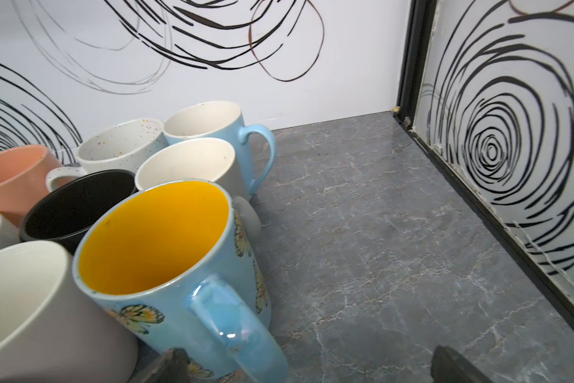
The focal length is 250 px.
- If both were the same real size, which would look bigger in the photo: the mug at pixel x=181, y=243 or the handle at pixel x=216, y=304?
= the handle
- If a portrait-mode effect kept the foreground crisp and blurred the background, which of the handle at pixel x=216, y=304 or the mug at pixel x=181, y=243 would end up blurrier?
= the mug
